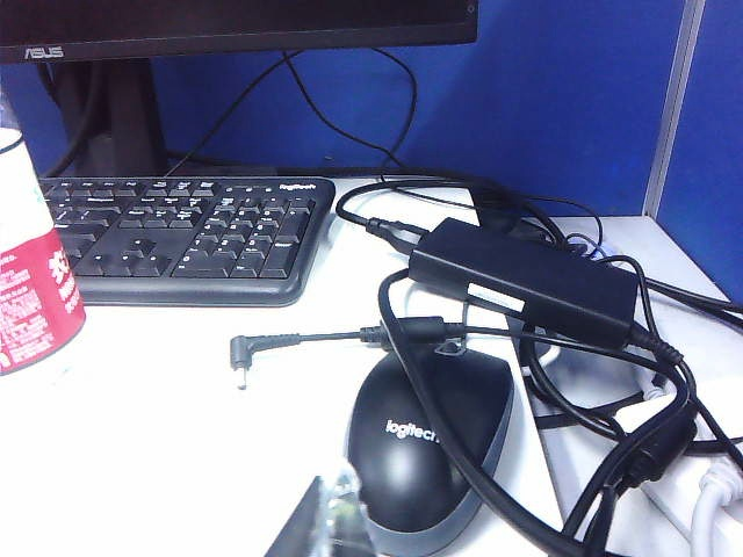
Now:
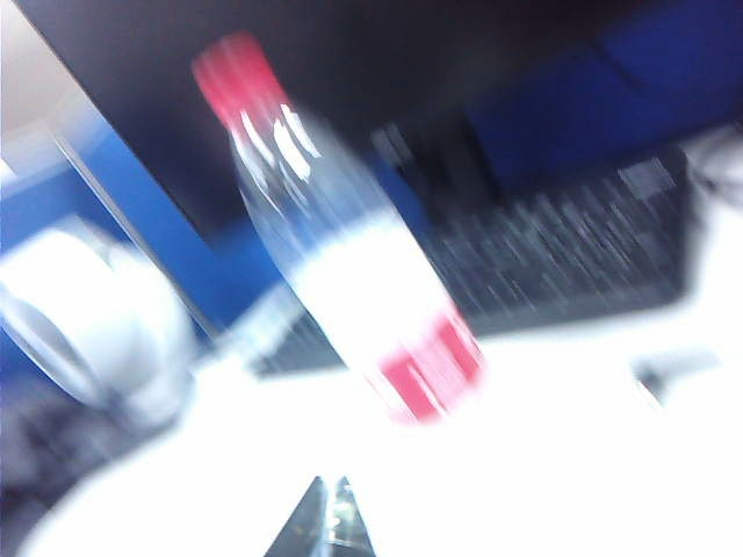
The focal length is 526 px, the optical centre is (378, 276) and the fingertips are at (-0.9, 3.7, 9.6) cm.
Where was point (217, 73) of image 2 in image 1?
out of view
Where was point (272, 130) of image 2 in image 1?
out of view
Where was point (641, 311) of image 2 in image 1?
[261, 308]
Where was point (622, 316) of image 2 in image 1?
[243, 309]
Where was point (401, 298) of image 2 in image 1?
out of view
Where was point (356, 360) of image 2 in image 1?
out of view
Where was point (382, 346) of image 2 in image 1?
out of view
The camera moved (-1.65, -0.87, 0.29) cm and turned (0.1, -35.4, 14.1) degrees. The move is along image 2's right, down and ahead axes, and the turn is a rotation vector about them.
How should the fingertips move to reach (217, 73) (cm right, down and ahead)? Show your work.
Same point in image 1: out of view, so can't triangulate
Estimated depth ≈ 16.6 cm
Right of the camera = (x - centre x) * depth / focal length = (217 - 378) * 16.6 / 526 = -5.1 cm
Down from the camera = (y - centre y) * depth / focal length = (73 - 276) * 16.6 / 526 = -6.4 cm
From the fingertips = (right, down, depth) - fingertips = (-5.1, -6.4, 16.6) - (-0.9, 3.7, 9.6) = (-4.2, -10.1, 7.0) cm
Between the fingers? no
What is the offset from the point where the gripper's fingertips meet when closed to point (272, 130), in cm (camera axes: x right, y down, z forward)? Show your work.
Same point in image 1: out of view, so can't triangulate
Estimated depth ≈ 16.7 cm
Right of the camera = (x - centre x) * depth / focal length = (272 - 378) * 16.7 / 526 = -3.4 cm
Down from the camera = (y - centre y) * depth / focal length = (130 - 276) * 16.7 / 526 = -4.6 cm
From the fingertips = (right, down, depth) - fingertips = (-3.4, -4.6, 16.7) - (-0.9, 3.7, 9.6) = (-2.5, -8.3, 7.1) cm
Between the fingers? no
